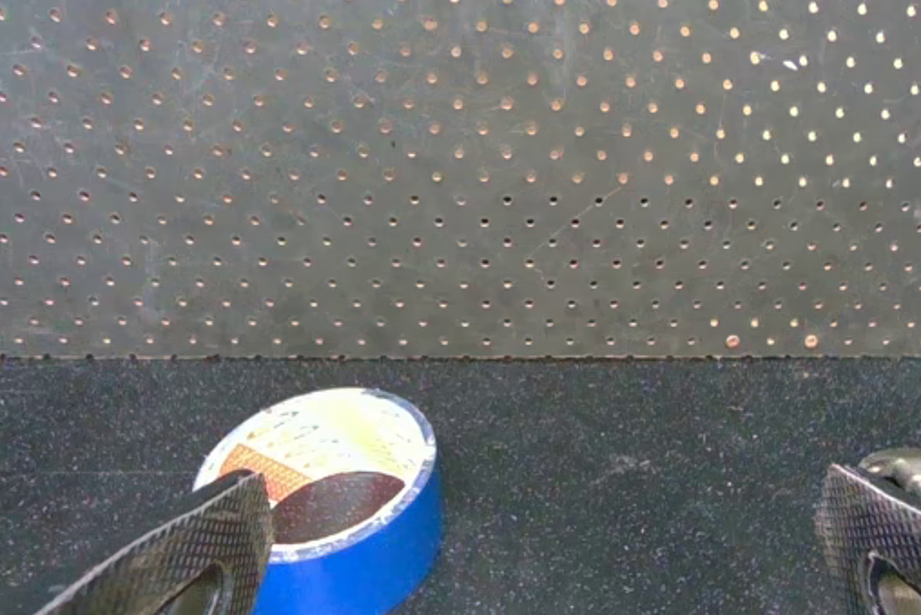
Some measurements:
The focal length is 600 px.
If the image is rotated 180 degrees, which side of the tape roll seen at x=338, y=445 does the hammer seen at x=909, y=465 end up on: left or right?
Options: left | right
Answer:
left
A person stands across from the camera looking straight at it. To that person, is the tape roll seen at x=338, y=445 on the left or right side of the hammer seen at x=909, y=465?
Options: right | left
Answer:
right
